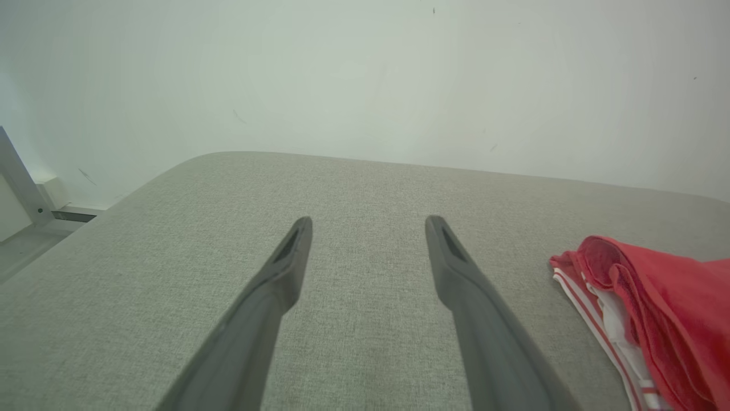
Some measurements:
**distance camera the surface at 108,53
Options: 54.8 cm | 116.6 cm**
54.8 cm

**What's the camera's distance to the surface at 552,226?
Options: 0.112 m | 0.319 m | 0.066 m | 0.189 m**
0.319 m

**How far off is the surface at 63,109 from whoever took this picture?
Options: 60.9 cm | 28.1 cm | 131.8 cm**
60.9 cm

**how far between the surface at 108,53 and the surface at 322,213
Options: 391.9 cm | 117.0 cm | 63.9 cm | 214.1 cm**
63.9 cm

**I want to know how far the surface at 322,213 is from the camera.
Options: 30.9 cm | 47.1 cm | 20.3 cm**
30.9 cm

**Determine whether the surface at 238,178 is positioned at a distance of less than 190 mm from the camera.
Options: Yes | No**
No

